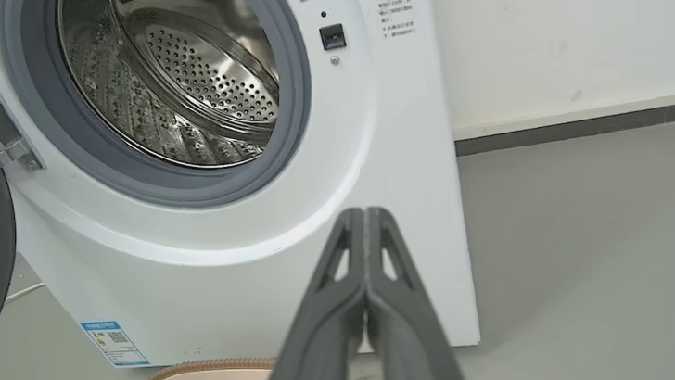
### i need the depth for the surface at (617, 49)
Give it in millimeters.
About 953mm

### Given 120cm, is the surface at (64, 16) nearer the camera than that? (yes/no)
Yes

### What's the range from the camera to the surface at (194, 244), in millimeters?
About 624mm

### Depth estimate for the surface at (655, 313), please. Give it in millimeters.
About 641mm

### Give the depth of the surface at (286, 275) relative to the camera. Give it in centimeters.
About 61.3cm

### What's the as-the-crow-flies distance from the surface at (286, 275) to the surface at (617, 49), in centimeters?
About 85.4cm

